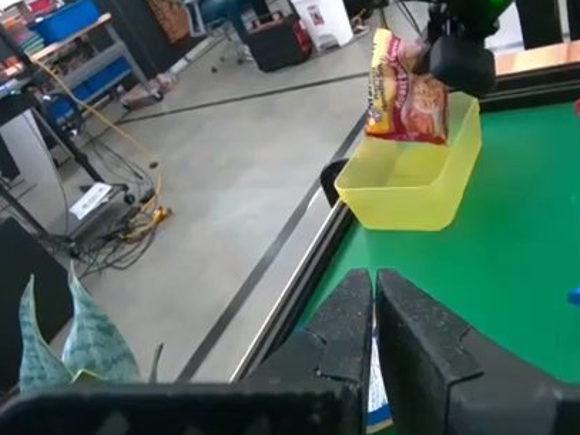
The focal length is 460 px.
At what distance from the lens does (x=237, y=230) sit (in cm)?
239.5

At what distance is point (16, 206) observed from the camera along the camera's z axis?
3.041 m

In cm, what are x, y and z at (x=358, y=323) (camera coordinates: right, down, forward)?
(1.1, 1.7, 7.5)

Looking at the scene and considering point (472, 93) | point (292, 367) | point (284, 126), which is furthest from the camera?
point (284, 126)

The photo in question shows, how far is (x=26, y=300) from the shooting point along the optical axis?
222 mm

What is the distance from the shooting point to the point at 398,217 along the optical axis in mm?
493

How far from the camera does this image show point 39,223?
3.310 meters

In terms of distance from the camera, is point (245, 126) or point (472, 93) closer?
point (472, 93)

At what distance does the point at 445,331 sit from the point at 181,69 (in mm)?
6087

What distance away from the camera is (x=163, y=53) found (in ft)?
18.206

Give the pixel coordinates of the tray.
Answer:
(419, 180)

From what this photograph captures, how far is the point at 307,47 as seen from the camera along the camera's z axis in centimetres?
392.2

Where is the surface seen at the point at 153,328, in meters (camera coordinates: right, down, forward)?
(-0.594, 0.487, 2.092)

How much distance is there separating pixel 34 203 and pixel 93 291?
4.467 feet

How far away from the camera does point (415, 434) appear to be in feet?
0.234

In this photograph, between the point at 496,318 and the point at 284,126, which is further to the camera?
the point at 284,126

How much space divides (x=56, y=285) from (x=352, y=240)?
2.258 metres

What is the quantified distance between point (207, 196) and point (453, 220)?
8.101 feet

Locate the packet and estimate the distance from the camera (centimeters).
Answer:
(405, 89), 51.7 centimeters
